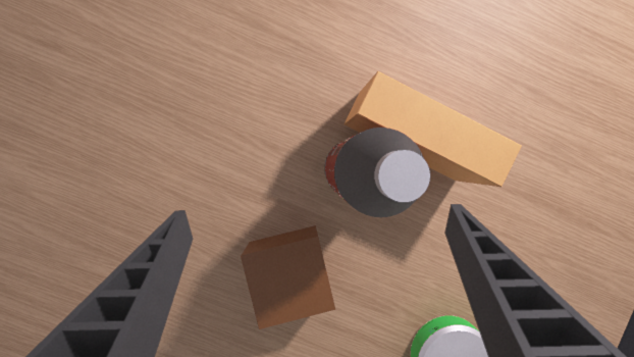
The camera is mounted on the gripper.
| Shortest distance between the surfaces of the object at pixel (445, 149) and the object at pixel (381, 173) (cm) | 0.5 cm |
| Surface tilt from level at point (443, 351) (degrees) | 0° |
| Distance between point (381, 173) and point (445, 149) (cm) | 13.6 cm |
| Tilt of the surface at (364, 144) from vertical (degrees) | 26° |
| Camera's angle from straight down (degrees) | 4° |
